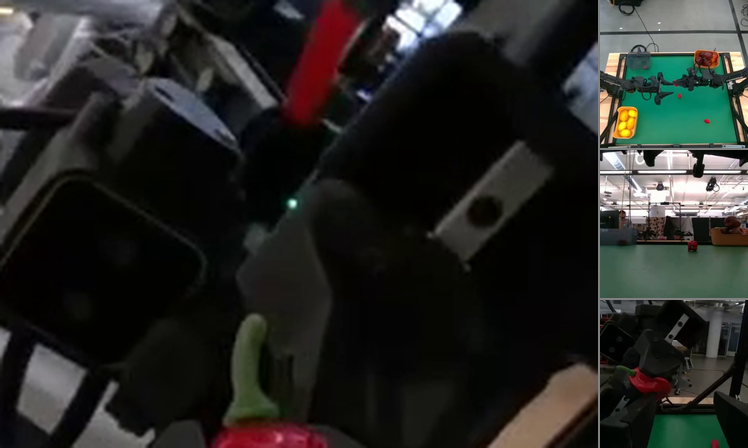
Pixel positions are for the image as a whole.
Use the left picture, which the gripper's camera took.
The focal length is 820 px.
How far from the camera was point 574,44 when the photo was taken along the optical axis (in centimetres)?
92.8

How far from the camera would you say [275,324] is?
0.537 feet

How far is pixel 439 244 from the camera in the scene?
0.17 meters

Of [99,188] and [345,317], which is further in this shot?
[99,188]

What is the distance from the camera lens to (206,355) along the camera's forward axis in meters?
0.19

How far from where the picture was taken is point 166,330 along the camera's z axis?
0.645ft

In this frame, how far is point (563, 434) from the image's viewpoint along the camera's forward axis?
2.013 ft

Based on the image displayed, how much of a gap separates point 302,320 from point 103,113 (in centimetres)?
7.3

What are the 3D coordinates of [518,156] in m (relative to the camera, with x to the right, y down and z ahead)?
(0.043, -0.013, 0.174)

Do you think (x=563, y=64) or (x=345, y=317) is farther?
(x=563, y=64)

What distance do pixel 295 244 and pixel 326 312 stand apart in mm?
16

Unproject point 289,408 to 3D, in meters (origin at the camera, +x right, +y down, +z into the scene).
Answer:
(-0.002, 0.032, 0.143)

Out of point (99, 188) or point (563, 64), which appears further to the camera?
point (563, 64)

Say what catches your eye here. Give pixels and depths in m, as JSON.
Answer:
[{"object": "green stem", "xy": [249, 375], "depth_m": 0.125}]

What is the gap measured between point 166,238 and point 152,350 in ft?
0.09

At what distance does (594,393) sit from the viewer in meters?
0.62

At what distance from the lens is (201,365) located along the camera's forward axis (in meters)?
0.19
